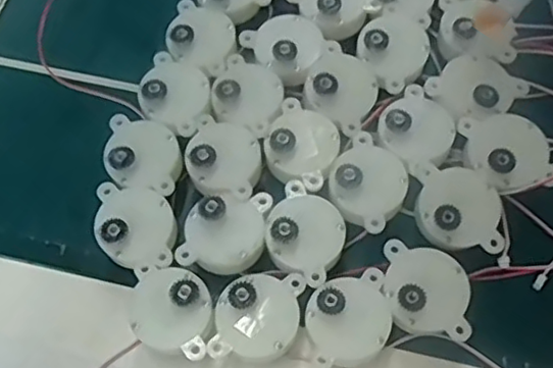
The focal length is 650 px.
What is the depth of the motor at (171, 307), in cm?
26.0
